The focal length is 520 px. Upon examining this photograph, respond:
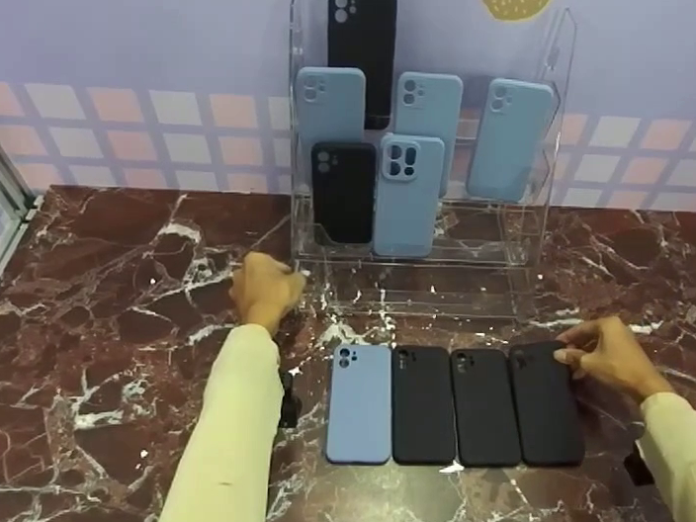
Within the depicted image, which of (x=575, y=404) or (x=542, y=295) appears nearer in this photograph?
(x=575, y=404)

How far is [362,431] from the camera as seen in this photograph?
0.601m

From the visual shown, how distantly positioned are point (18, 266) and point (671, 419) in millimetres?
823

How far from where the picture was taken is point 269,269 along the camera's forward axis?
578 millimetres

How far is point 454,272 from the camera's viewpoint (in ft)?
2.484

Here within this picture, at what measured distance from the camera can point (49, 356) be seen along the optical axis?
0.670 metres

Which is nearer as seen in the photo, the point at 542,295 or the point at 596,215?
the point at 542,295

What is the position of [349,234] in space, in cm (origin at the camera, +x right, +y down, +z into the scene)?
(0.3, -3.4, 66.5)

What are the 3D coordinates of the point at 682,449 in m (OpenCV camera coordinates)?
(0.309, 0.174, 0.450)

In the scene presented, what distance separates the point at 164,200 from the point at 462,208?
1.546ft

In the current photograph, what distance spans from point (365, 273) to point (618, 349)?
35.1 centimetres

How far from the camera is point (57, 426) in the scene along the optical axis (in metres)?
0.616

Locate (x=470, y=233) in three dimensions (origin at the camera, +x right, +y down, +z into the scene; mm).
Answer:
(194, -43, 802)

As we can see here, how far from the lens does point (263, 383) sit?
46.0 cm

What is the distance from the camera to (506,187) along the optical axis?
2.066 ft

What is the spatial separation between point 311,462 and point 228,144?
46.1 cm

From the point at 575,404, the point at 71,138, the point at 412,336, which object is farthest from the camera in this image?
the point at 71,138

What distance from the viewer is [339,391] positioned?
0.631 meters

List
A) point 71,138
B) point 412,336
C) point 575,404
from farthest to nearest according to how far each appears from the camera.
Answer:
point 71,138 > point 412,336 > point 575,404

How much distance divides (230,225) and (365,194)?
27.1 cm

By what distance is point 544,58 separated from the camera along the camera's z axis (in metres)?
0.640

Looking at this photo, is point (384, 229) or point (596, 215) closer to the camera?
point (384, 229)

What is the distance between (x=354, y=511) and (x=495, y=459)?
0.172m
